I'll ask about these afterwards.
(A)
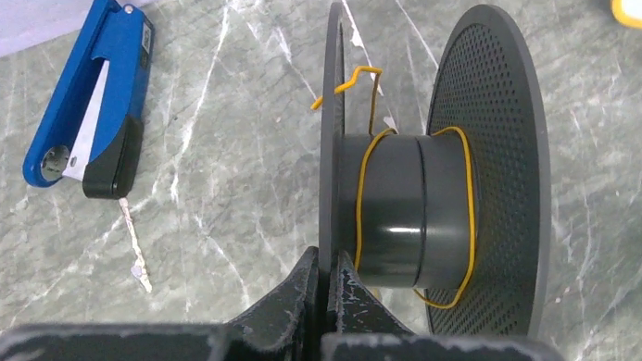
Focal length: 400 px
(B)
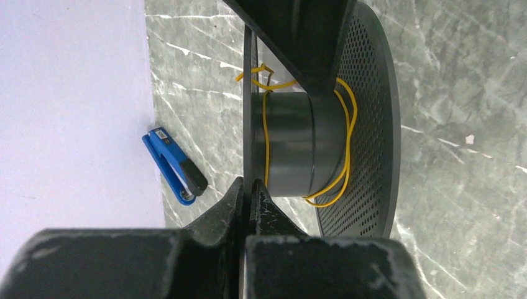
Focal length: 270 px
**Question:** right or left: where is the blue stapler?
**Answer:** Left

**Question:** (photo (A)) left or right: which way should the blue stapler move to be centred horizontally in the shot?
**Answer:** Right

